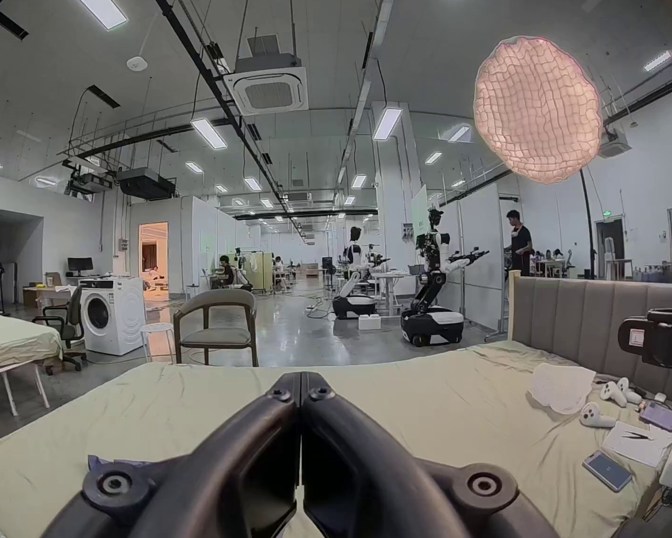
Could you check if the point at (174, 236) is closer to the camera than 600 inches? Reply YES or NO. YES
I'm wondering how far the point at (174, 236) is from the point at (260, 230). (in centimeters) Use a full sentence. The straight-line distance between the point at (260, 230) and the point at (174, 236) is 268.1 centimeters.
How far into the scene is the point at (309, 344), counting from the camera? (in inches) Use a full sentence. The camera is separated from the point at (309, 344) by 124.1 inches.
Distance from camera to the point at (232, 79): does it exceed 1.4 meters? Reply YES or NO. YES
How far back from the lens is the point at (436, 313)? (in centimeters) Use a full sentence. In camera coordinates, the point at (436, 313) has a depth of 286.6 centimeters.
